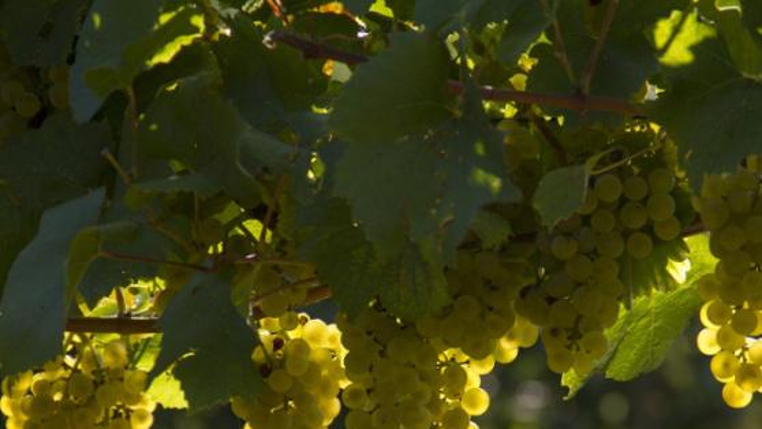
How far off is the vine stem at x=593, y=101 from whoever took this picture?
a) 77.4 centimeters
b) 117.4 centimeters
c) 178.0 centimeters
b
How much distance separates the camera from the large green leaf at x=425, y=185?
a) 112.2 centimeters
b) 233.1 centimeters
a
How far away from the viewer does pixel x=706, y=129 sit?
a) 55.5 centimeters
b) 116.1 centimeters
b
